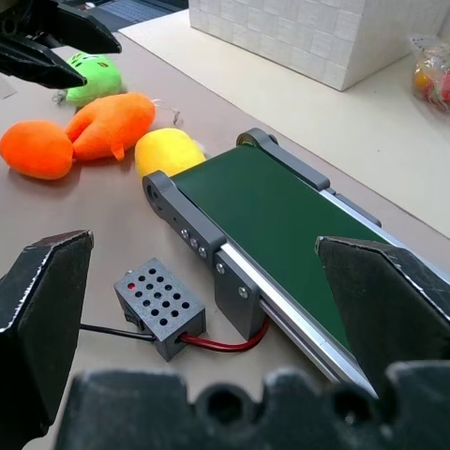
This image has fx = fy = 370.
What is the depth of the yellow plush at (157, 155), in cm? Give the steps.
Actual size: about 6.2 cm
Edge pixels: (136, 165), (192, 140)
Size in pixels = sqrt((192 - 136)^2 + (165 - 140)^2) = 61 px
Distance = focal length * actual size / size in pixels = 370 * 6.2 / 61 = 37.6 cm
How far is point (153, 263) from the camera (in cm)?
28.0
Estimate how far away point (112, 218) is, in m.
0.355
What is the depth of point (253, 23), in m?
0.542
